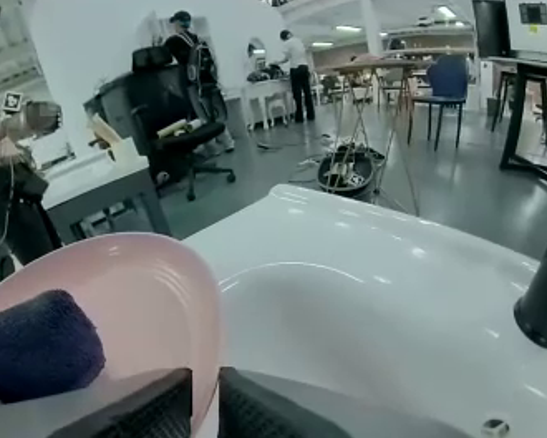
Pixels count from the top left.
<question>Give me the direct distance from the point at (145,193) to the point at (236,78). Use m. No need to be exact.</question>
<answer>approx. 3.5m</answer>
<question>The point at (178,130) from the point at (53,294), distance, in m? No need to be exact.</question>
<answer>approx. 1.8m</answer>
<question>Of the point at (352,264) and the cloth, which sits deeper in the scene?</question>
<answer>the point at (352,264)</answer>
